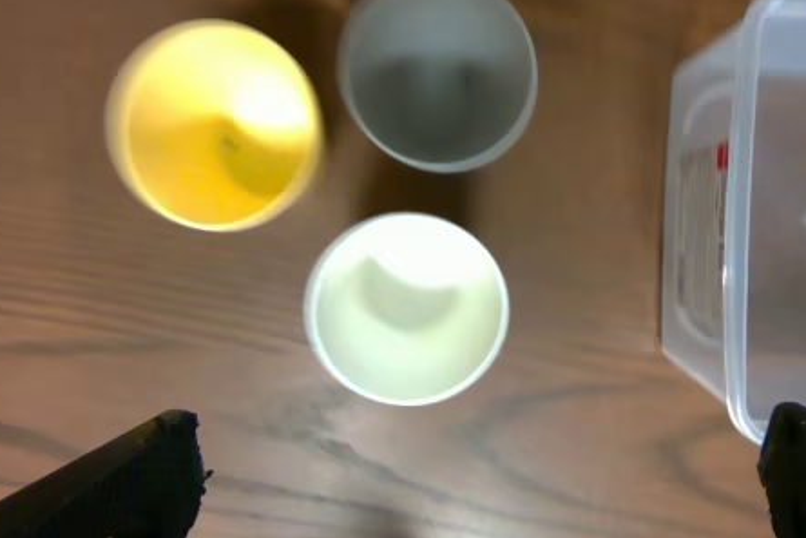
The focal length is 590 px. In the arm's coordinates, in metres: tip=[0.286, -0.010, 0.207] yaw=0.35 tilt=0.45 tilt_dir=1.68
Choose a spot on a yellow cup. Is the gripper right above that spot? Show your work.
Yellow cup: pixel (214, 111)
Going straight down, the gripper lands at: (428, 289)
Offset right in the picture ≈ -0.104 m
Offset up in the picture ≈ 0.088 m
Picture right, in the arm's axes = (cos(yaw), sin(yaw)) = (cos(0.35), sin(0.35)) = (0.939, 0.343)
Picture up, in the arm's axes = (-sin(yaw), cos(yaw)) = (-0.343, 0.939)
Move = offset right × picture right + offset up × picture up = -0.104 × (0.939, 0.343) + 0.088 × (-0.343, 0.939) = (-0.128, 0.047) m
New position = tip + move = (0.286, -0.010) + (-0.128, 0.047) = (0.158, 0.037) m
Length of the move = √((-0.128)² + 0.047²) = 0.136 m
Lined up (within 0.02 m)? 0.136 ≥ 0.02, so no
